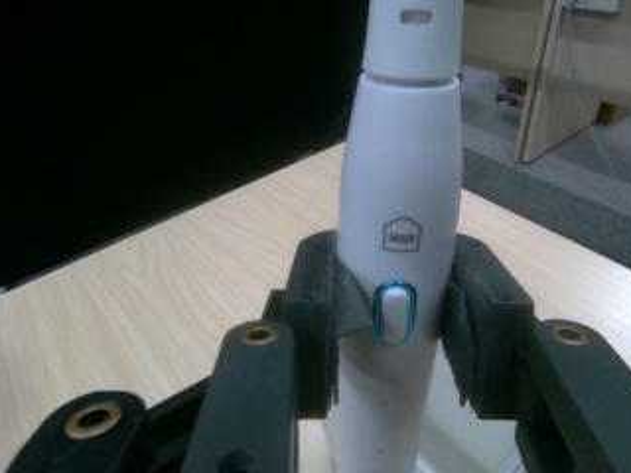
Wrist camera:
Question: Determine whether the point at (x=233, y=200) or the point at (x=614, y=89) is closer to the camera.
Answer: The point at (x=233, y=200)

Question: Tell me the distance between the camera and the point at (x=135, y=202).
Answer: 29.6 in

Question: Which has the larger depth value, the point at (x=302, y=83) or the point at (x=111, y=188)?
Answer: The point at (x=302, y=83)

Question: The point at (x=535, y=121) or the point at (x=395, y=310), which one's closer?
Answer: The point at (x=395, y=310)

